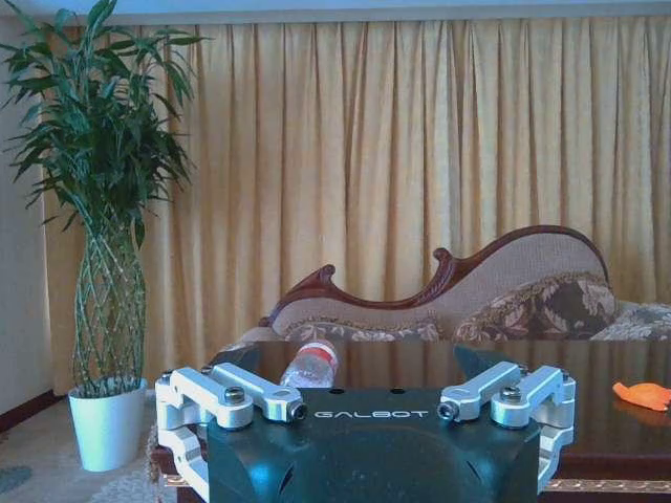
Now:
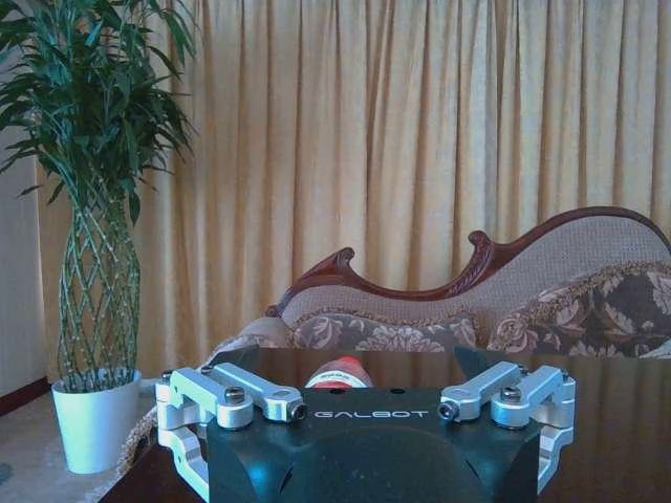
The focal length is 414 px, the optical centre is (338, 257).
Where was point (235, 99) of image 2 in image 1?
[226, 133]
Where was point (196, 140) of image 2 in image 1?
[193, 172]
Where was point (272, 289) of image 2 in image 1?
[262, 303]
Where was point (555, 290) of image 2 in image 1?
[504, 297]
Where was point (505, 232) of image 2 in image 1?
[469, 247]
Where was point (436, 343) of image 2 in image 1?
[409, 345]
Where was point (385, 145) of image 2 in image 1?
[361, 172]
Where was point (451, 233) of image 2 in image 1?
[421, 249]
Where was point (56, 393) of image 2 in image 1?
[72, 399]
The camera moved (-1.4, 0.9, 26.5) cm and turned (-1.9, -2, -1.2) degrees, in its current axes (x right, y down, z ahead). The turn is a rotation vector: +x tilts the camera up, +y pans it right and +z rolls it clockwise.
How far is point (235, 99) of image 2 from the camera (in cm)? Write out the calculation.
Same point in image 1: (226, 133)
Lens distortion: small
With the camera's turn undone = (226, 133) rotated by (1.9, 2, 1.2) degrees = (243, 117)
Shift in y = 117 - 99 = 18 px
Pixels from centre = 117 - 257 = -140 px
Depth = (focal length * move down - pixels from centre * move ahead) / shift = (414 * 0.9 - (-140) * 26.5) / 18 = (372.6 - (-3710)) / 18 = 4082.6 / 18 = 226.8 cm
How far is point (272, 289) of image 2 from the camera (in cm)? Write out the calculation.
Same point in image 1: (262, 303)
Lens distortion: small
With the camera's turn undone = (262, 303) rotated by (1.9, 2, 1.2) degrees = (276, 287)
Shift in x = 276 - 272 = 4 px, too small to triangulate
Estimated depth ≈ 234.9 cm
